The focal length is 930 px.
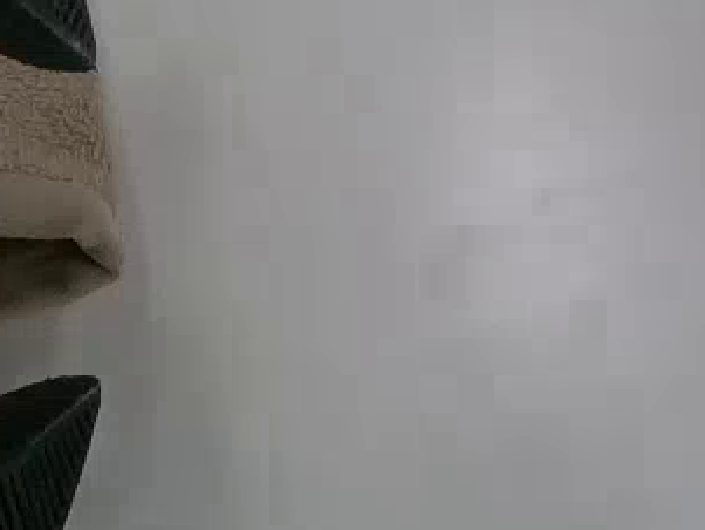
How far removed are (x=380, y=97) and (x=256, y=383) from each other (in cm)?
11.3

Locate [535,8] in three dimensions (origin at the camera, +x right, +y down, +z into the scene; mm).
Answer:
(72, -102, 355)

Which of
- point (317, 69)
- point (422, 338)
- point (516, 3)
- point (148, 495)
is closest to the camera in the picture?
point (148, 495)

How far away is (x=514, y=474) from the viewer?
0.793 ft

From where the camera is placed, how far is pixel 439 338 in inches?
10.14

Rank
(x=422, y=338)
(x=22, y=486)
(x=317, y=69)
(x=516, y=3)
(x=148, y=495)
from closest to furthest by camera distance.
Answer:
(x=22, y=486) < (x=148, y=495) < (x=422, y=338) < (x=317, y=69) < (x=516, y=3)

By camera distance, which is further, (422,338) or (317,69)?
(317,69)

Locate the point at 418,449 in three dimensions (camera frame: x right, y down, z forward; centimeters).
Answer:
(1.7, 4.7, 23.7)

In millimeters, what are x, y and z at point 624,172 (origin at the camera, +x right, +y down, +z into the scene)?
(97, -33, 320)

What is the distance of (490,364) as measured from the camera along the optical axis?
0.259 meters

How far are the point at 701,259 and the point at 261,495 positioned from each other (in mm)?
177

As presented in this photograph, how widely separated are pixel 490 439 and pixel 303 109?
0.116 metres

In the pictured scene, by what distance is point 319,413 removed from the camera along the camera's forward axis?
23.4 cm

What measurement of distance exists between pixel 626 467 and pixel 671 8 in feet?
0.738

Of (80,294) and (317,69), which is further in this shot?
(317,69)

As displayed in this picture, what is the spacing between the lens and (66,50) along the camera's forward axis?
163mm

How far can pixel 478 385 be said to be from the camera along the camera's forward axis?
0.831 feet

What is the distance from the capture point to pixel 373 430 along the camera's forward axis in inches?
9.29

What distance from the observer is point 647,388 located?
0.891ft

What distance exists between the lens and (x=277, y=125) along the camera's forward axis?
28.0cm

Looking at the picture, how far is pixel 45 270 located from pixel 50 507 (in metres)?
0.080

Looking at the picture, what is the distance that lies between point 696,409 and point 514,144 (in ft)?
0.343
